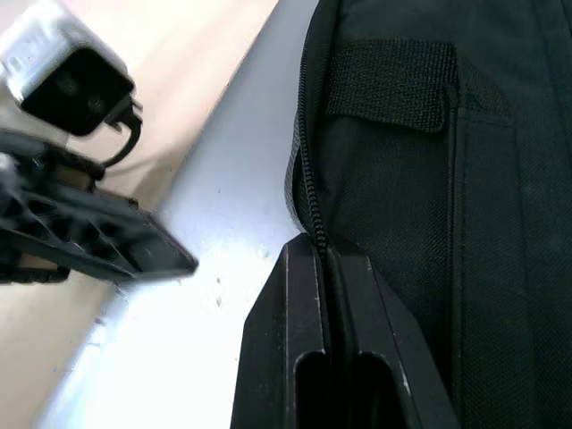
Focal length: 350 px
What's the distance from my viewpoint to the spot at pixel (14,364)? 169 millimetres.
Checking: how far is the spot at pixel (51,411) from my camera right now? 152 millimetres.
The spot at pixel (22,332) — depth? 176 millimetres.
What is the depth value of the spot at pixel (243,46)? 261 millimetres.
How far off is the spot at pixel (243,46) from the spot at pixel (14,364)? 240 millimetres.
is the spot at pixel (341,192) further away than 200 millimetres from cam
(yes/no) No.
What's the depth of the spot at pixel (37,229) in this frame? 144 millimetres.
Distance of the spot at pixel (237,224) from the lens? 171 millimetres.
